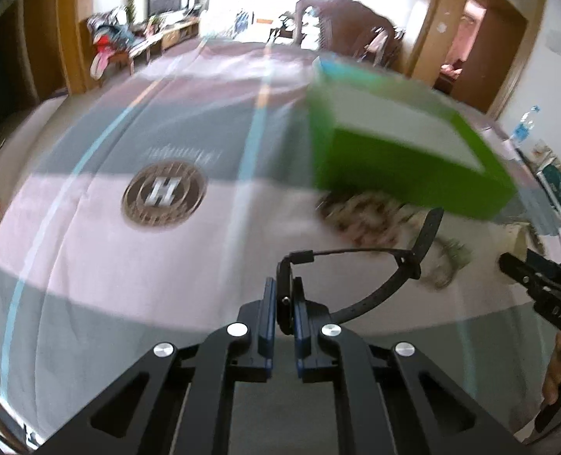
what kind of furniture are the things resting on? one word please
table

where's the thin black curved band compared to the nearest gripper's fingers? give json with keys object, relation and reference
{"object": "black curved band", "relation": "between", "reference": "gripper fingers"}

Please report the distance between the lens and the spot at column 353, row 286. Reply in plain English.
Along the camera's viewing axis, the spot at column 353, row 286 is 17.3 cm out.

In this picture, how far from the camera is the spot at column 364, row 284? Reply in plain English.
The distance between the camera and the spot at column 364, row 284 comes out to 17.5 cm.

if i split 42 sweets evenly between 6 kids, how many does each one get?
each kid gets 7 sweets.

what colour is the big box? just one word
green

So how far away from us is the spot at column 271, row 405 in this picture? Reply in plain English.
The range from the camera to the spot at column 271, row 405 is 11.8 cm.

How far is it from the spot at column 364, row 284 over to the spot at column 177, row 31? Reply in plain English.
Taking depth into account, the spot at column 364, row 284 and the spot at column 177, row 31 are 438.6 cm apart.

